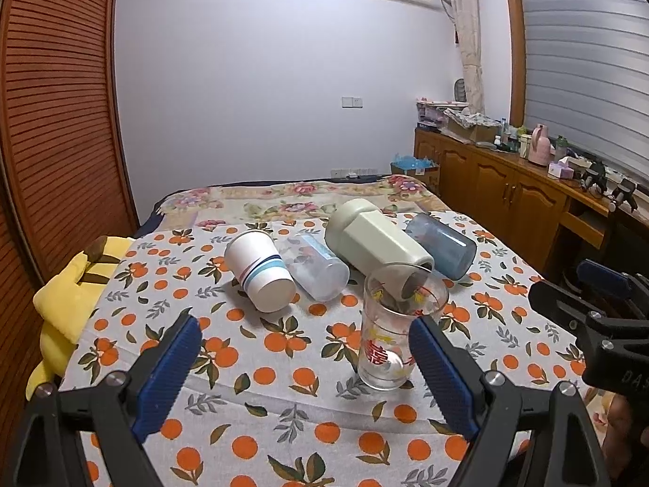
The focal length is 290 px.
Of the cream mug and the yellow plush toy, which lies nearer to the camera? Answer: the cream mug
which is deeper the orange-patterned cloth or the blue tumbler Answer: the blue tumbler
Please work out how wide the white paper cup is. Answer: 5.6 cm
